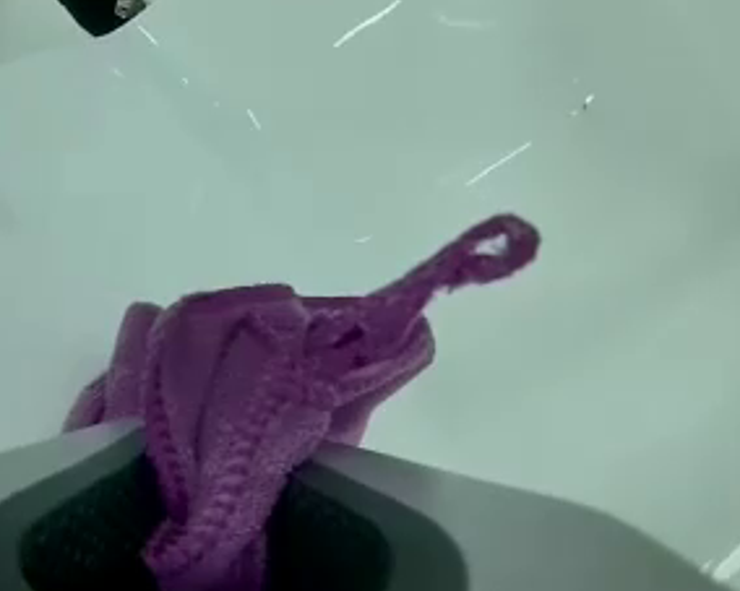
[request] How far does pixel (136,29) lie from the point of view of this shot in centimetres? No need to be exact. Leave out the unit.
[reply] 41
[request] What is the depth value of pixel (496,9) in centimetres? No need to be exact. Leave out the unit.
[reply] 49
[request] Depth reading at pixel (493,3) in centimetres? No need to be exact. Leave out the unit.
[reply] 49
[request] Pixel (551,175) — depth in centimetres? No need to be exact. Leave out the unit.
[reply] 52
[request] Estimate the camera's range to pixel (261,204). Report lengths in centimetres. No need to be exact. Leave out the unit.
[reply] 53
